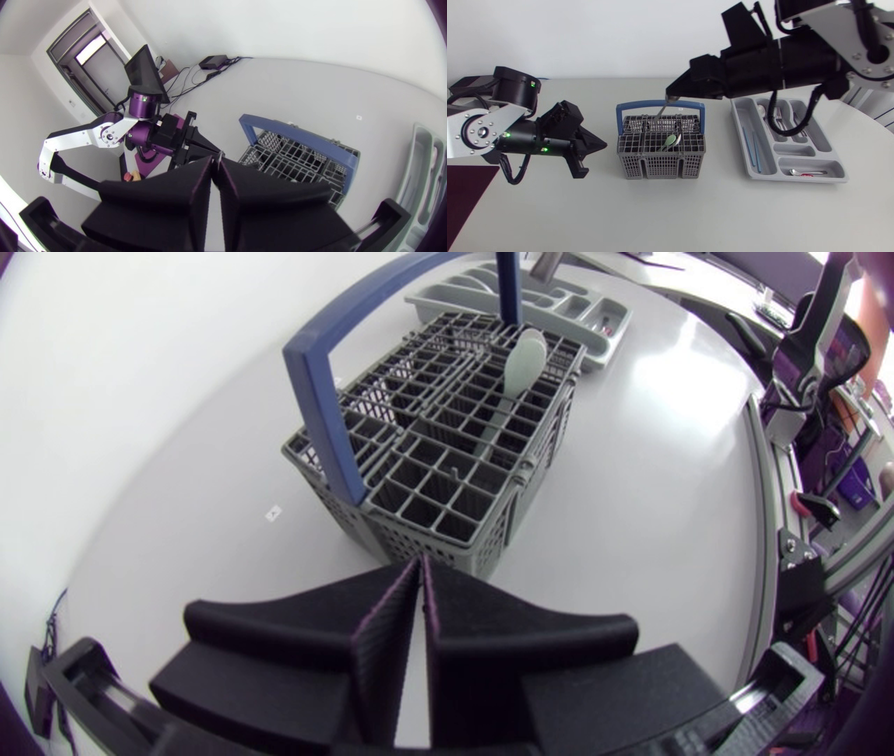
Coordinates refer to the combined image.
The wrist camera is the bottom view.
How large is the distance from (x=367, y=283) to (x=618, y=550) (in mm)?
278

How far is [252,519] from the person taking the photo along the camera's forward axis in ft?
1.034

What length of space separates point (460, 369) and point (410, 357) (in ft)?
0.156

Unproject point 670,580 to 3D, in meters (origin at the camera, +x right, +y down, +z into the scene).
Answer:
(0.216, 0.091, 0.219)

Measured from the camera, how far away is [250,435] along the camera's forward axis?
405 mm

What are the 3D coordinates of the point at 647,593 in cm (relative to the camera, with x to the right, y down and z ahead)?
(18.6, 9.8, 21.8)

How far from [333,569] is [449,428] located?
17.3 centimetres

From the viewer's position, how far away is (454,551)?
0.146 meters

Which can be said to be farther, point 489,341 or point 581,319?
point 581,319

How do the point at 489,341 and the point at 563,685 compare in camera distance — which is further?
the point at 489,341

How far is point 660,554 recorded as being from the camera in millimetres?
235

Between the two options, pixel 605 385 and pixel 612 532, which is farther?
pixel 605 385

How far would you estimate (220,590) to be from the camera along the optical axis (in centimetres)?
26.5

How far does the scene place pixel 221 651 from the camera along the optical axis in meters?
0.036

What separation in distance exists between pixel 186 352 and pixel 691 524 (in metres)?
0.806

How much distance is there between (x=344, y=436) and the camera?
0.136 metres

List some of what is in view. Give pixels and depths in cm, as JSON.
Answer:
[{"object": "basket", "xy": [420, 504], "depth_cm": 17.0}, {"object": "organizer", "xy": [559, 301], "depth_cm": 46.0}]

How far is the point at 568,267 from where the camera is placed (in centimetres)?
74.5
